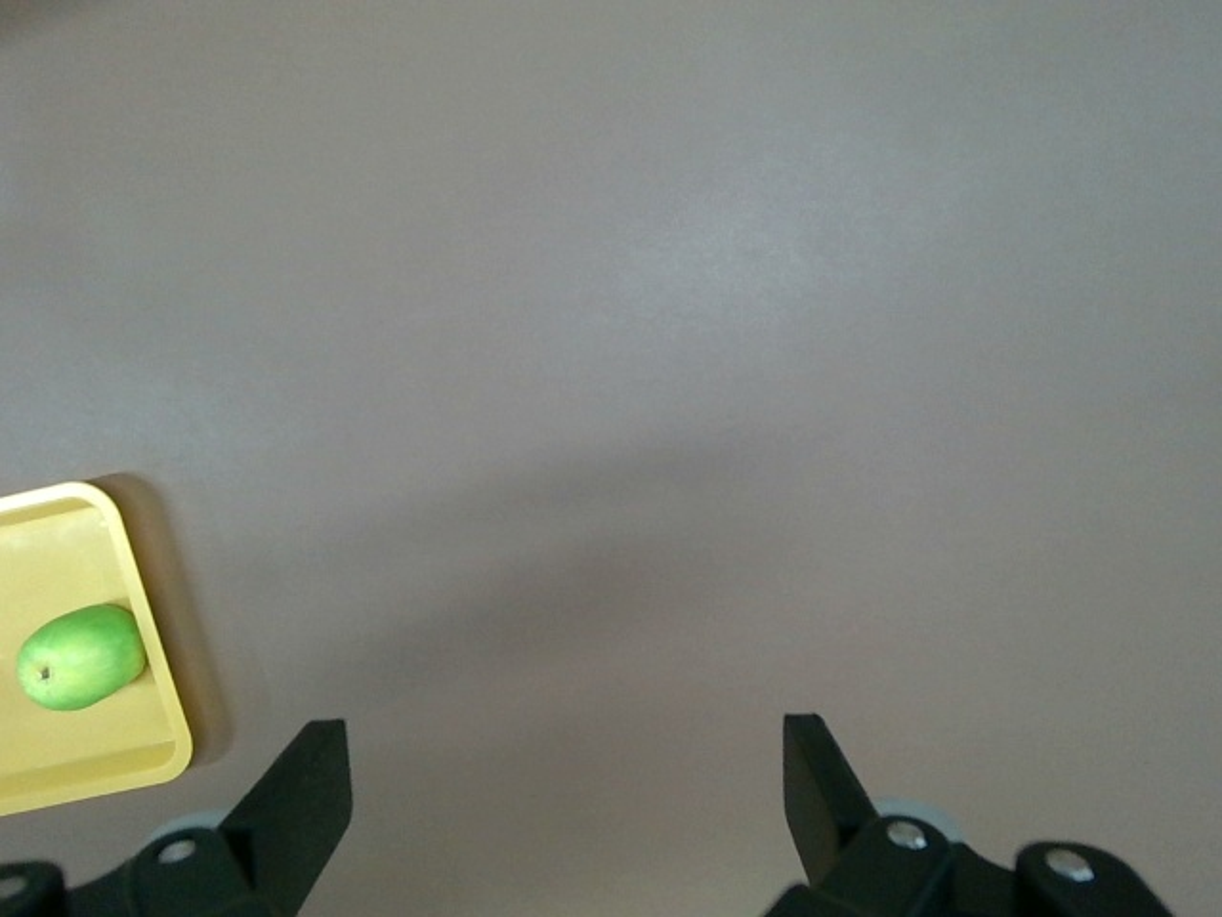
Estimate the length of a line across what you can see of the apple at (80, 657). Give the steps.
True size ≈ 7.3 cm
Edge pixels: (60, 617), (101, 699)
Apparent size = sqrt((101 - 60)^2 + (699 - 617)^2) = 92 px
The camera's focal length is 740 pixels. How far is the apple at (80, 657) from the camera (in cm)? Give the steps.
Depth = focal length * true size / apparent size = 740 * 7.3 / 92 = 58.7 cm
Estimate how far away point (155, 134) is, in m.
0.569
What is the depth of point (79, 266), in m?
0.588
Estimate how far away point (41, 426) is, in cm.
60.9
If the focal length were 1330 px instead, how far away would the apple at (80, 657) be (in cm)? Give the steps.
Depth = focal length * true size / apparent size = 1330 * 7.3 / 92 = 105.5 cm
